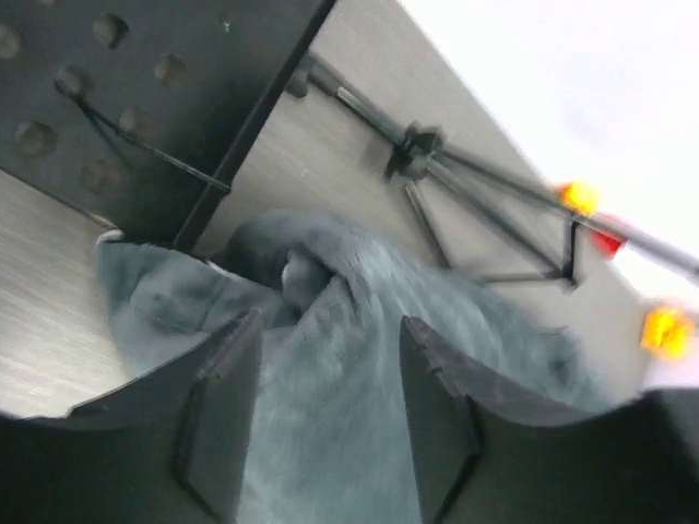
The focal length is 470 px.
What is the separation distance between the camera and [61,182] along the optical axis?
0.947ft

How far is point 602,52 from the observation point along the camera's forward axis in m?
0.49

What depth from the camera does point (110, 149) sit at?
0.988ft

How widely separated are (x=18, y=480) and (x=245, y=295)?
270 mm

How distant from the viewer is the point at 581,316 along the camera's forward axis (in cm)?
74.0

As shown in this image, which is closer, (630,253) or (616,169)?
(616,169)

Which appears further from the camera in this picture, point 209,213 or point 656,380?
point 656,380

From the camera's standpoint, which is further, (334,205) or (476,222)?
(476,222)

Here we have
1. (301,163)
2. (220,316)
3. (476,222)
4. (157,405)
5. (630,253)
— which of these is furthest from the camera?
(630,253)

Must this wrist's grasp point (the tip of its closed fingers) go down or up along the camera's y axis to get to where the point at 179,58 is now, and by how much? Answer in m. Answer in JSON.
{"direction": "up", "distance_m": 0.157}

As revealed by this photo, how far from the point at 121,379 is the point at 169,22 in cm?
25.4

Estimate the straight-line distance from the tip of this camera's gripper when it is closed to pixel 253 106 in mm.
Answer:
235

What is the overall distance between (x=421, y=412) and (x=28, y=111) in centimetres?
30.1

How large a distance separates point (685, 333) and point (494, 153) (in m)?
0.63

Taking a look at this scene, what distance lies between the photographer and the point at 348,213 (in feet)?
1.52

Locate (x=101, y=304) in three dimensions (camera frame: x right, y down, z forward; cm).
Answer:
(-17.8, 3.0, 33.2)

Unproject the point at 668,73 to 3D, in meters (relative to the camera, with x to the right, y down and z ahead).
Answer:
(0.322, -0.190, 0.482)

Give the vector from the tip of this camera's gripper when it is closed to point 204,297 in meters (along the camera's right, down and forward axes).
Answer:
(-0.087, 0.004, 0.154)

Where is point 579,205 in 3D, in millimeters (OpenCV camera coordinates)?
(348, -85, 723)

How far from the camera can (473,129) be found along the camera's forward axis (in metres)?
0.58

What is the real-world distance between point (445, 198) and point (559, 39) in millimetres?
200

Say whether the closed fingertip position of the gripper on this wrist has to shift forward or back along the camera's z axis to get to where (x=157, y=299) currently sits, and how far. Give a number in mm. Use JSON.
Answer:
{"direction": "forward", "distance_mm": 151}

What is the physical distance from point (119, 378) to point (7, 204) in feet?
0.46

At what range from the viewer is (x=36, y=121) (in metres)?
0.28

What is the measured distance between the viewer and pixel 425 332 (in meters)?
0.12

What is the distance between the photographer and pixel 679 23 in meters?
0.43

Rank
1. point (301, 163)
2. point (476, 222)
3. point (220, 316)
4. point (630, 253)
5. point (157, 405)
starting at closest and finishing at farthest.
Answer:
point (157, 405) < point (220, 316) < point (301, 163) < point (476, 222) < point (630, 253)
